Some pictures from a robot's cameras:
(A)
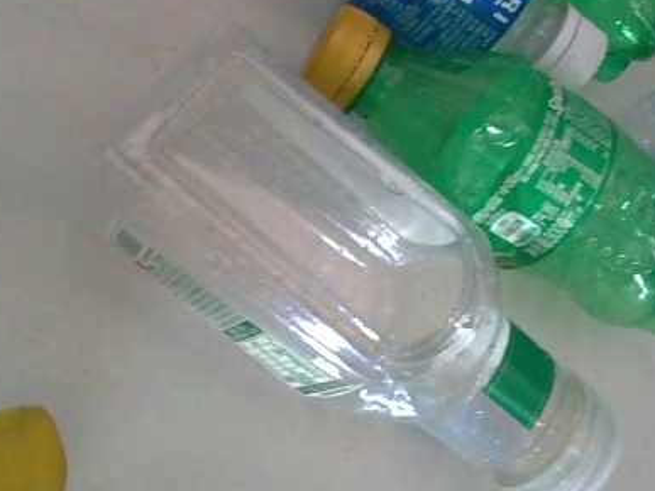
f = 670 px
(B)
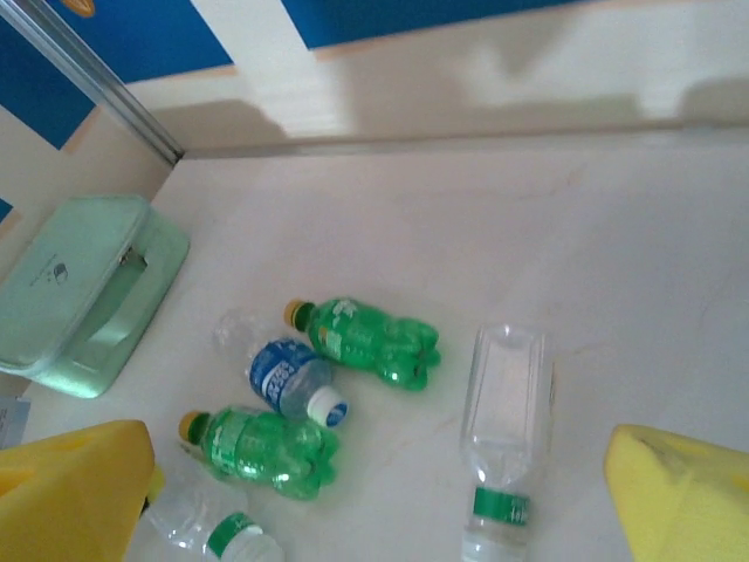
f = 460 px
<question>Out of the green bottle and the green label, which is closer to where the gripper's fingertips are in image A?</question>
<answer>The green label</answer>
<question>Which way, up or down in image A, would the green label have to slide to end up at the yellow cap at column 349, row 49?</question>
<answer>Up</answer>
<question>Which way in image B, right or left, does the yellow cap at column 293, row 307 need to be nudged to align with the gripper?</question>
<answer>Right</answer>
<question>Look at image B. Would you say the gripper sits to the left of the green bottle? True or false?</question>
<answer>False</answer>
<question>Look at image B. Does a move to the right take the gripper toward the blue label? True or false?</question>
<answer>False</answer>
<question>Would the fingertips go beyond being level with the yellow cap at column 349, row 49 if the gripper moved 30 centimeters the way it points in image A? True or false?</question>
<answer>True</answer>
